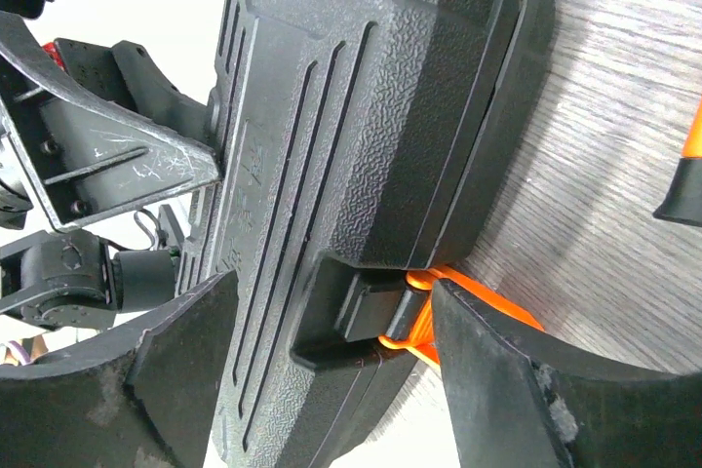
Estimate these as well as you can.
In a frame centered on the orange-black screwdriver at [695, 205] with image x pointing right, is the x coordinate of the orange latch at [419, 345] negative or positive?
A. negative
B. positive
A
If the orange latch at [419, 345] stays put and the orange-black screwdriver at [695, 205] is nudged sideways toward it, is the orange-black screwdriver at [695, 205] nudged right or left?
A. right
B. left
B
